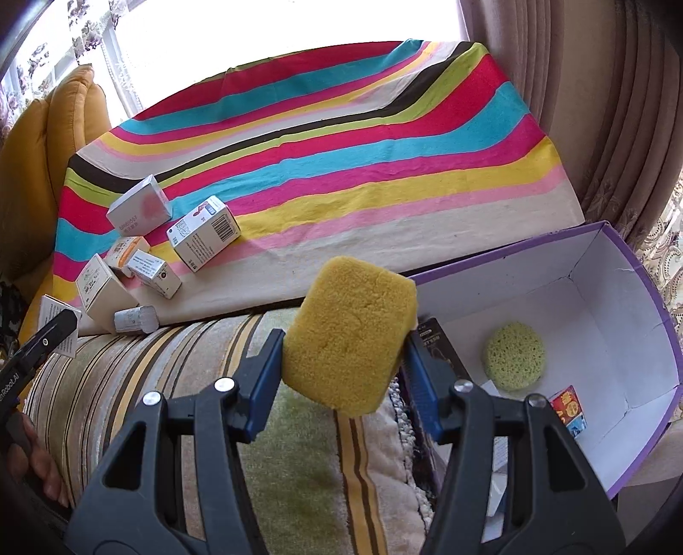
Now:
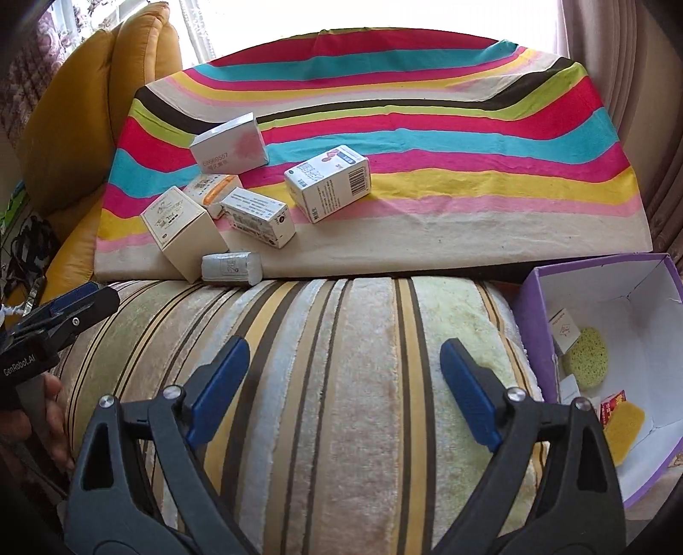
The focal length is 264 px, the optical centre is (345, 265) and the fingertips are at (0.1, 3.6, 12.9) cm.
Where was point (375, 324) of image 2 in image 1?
[208, 364]
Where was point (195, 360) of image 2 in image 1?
[101, 404]
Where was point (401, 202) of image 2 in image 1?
[266, 238]
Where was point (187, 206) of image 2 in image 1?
[101, 273]
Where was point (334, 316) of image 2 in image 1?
[184, 358]
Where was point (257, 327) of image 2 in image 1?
[137, 373]
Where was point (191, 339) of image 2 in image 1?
[101, 387]
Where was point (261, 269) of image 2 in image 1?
[156, 318]
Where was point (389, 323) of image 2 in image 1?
[217, 363]
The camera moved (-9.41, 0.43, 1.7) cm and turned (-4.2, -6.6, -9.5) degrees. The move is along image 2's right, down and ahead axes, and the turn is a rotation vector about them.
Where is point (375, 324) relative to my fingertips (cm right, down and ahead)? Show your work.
Match in image 1: (208, 364)
Lens distortion: too large to triangulate
Depth ~ 13.8 cm
Right of the camera = (x - centre x) * depth / focal length = (375 - 345) * 13.8 / 264 = 1.6 cm
Down from the camera = (y - centre y) * depth / focal length = (324 - 265) * 13.8 / 264 = 3.1 cm
From the fingertips = (right, down, depth) - fingertips = (1.6, 3.1, 13.8) - (0.1, 3.6, 12.9) = (1.5, -0.5, 0.9) cm
Would closing now pinch that exact spot? maybe
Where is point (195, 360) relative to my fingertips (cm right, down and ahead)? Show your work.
Match in image 1: (101, 404)
Lens distortion: too large to triangulate
Depth ~ 12.2 cm
Right of the camera ~ -8.4 cm
Down from the camera ~ 5.2 cm
From the fingertips = (right, down, depth) - fingertips = (-8.4, 5.2, 12.2) - (0.1, 3.6, 12.9) = (-8.5, 1.6, -0.7) cm
Would closing now pinch that exact spot? no
